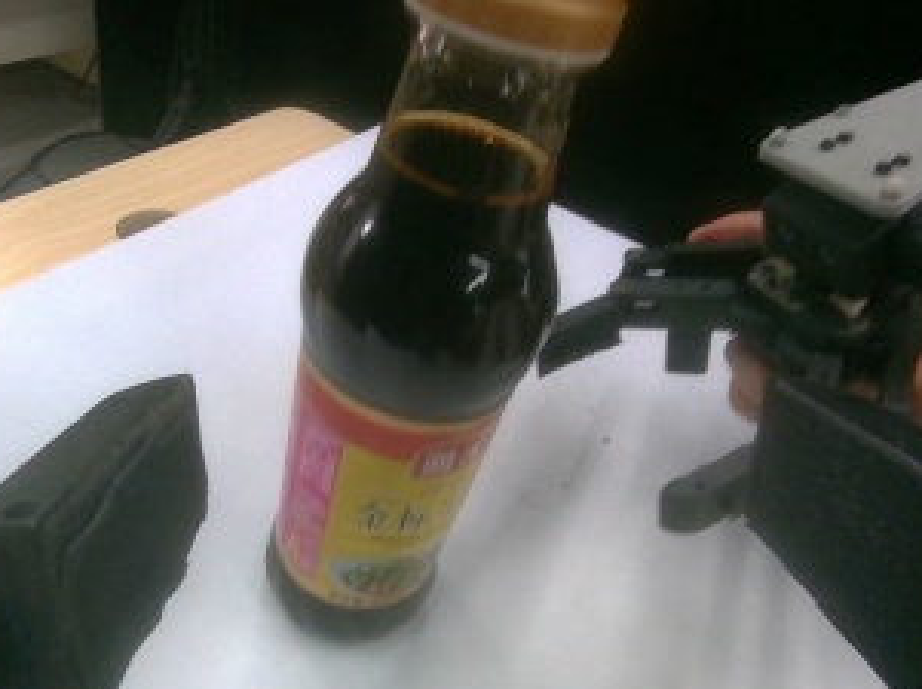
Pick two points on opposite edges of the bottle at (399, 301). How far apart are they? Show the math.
Physical size ≈ 5.8 cm
Edge pixels: (304, 279), (543, 334)
Apparent size = √((543 - 304)² + (334 - 279)²) = 245 px
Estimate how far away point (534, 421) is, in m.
0.366
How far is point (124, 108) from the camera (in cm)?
161.4
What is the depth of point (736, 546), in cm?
33.1
